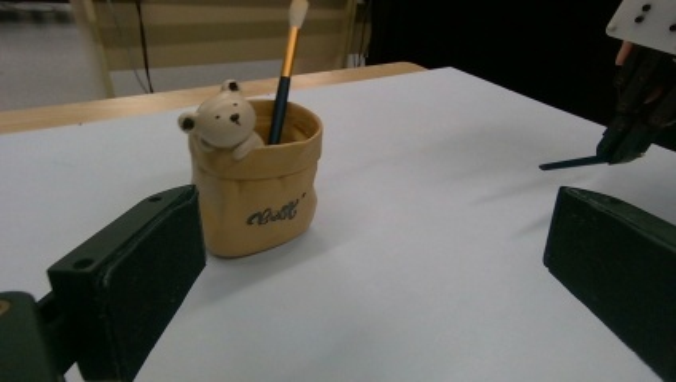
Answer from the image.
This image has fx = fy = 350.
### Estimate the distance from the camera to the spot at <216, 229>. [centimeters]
19.9

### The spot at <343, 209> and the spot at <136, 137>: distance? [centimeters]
20.3

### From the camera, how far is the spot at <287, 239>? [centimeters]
22.6

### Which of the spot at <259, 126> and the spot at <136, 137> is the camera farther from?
spot at <136, 137>

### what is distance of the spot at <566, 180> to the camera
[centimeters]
35.8

